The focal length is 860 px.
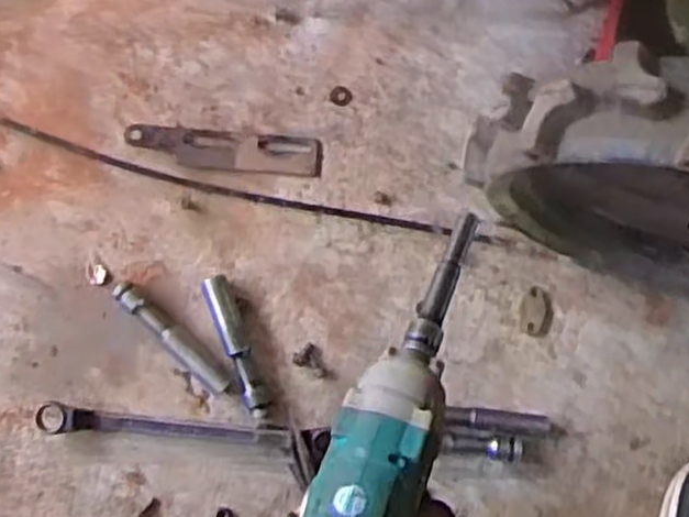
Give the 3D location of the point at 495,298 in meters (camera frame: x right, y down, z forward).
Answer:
(0.137, 0.037, 0.789)

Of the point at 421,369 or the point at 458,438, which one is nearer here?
the point at 421,369

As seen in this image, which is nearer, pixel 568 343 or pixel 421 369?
pixel 421 369

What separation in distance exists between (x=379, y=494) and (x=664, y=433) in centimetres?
41.9

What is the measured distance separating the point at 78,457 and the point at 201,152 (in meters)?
0.291

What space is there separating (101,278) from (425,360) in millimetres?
350

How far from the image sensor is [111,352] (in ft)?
2.457

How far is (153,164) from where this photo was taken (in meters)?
0.760

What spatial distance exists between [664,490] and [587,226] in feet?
0.843

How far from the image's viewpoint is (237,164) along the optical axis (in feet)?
2.526

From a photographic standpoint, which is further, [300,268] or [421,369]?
[300,268]

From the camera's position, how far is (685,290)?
78.4cm

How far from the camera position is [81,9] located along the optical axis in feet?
2.495

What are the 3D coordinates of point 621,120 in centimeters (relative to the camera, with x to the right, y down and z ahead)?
(16.5, -8.2, 52.0)

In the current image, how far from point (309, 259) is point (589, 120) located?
0.314 metres

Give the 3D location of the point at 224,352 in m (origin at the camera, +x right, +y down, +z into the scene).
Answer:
(-0.105, 0.082, 0.745)

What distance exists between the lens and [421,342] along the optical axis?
0.544m

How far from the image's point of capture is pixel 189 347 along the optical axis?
753mm

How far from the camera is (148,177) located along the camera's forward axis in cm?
76.1

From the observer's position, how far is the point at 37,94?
0.748 meters

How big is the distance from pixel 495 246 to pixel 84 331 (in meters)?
0.379
